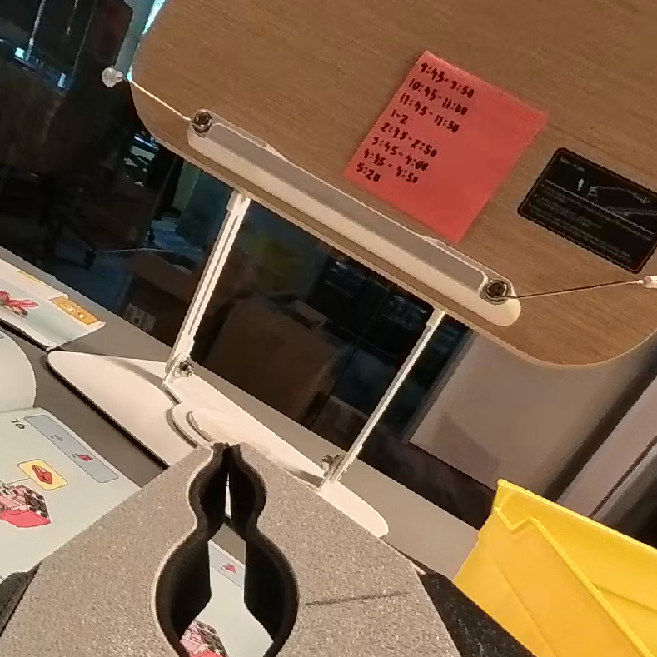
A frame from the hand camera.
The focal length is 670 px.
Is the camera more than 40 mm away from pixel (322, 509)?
Yes.
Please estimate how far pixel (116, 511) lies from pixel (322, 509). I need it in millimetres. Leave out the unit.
34
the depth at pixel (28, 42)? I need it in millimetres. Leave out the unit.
4320
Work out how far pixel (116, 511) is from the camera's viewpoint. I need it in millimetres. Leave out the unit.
101
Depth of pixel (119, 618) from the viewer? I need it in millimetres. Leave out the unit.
78
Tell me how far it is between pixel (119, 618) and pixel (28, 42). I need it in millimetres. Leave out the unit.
4883
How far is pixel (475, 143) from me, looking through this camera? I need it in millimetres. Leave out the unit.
419
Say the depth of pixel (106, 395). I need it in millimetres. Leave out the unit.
409
